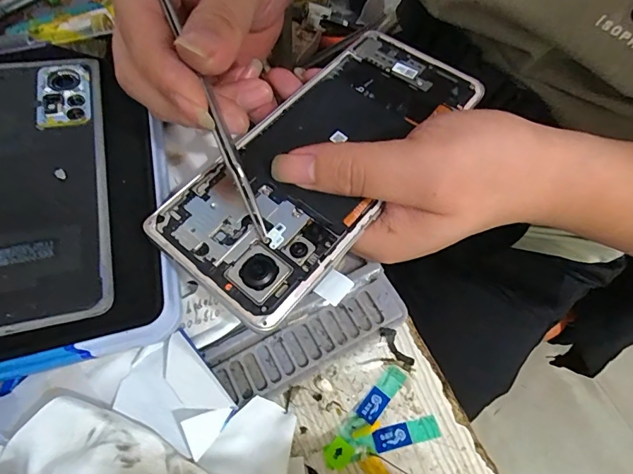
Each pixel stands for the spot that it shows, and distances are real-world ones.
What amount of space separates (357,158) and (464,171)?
0.040m

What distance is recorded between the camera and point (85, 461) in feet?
0.460

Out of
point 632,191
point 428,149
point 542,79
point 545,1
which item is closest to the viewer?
point 428,149

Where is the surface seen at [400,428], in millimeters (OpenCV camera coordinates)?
(35, 79, 171)

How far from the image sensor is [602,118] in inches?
11.31

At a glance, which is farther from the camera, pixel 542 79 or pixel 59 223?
pixel 542 79

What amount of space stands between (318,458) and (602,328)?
1.459 ft

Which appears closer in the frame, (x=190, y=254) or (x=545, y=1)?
(x=190, y=254)

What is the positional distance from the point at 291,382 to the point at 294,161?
0.093 meters

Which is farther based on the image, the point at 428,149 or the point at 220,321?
the point at 220,321

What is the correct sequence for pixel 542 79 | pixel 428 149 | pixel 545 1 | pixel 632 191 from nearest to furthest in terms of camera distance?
pixel 428 149 < pixel 632 191 < pixel 545 1 < pixel 542 79

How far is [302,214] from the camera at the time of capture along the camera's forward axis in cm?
17.5

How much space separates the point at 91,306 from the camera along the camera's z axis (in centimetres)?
17.5

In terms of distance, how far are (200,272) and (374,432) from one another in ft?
0.316

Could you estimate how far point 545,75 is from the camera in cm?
29.0

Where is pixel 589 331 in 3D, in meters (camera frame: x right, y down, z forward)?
(0.314, 0.108, 0.477)

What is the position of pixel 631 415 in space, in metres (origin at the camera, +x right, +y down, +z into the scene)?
(0.658, 0.373, 0.866)

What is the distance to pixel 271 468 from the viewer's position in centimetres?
16.0

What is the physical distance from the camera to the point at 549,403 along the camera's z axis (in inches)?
32.13

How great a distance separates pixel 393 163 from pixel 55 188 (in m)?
0.161

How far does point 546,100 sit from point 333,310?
9.20 inches

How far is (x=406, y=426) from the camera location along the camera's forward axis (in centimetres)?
17.2

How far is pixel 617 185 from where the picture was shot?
6.83 inches
